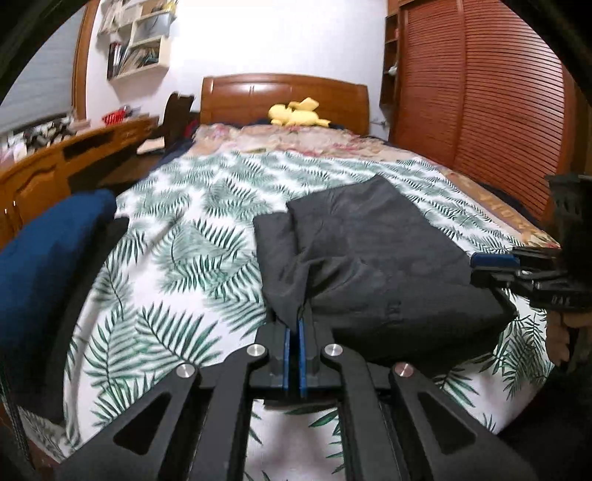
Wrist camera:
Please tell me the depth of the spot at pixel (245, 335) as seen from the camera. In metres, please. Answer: It's about 0.20 metres away.
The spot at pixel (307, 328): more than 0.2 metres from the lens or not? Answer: nope
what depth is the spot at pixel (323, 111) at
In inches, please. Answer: It's roughly 66 inches from the lens.
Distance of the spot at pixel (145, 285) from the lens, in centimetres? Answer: Maybe 25 centimetres.
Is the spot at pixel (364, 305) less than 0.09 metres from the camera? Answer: nope
